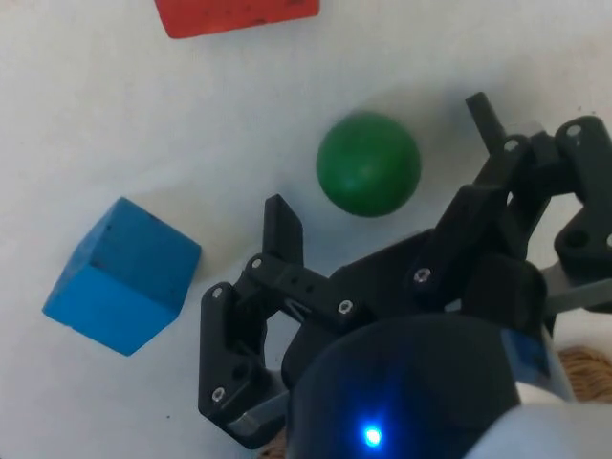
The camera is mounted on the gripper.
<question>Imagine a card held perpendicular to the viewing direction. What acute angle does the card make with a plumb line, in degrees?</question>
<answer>49</answer>
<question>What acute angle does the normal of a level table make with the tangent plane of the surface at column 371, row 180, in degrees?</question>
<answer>72</answer>
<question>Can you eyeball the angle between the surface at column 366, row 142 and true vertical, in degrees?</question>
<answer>23</answer>
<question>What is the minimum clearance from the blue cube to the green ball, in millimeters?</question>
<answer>94</answer>
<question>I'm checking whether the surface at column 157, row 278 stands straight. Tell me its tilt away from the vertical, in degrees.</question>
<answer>0</answer>
